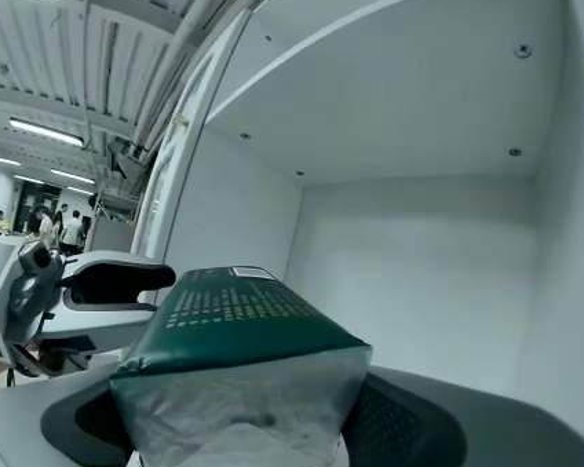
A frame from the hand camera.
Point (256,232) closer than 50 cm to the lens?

yes

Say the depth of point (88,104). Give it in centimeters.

178.0

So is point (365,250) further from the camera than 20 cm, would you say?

yes

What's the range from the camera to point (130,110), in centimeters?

207.5

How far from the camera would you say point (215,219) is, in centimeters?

30.3

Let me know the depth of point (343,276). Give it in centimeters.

34.0

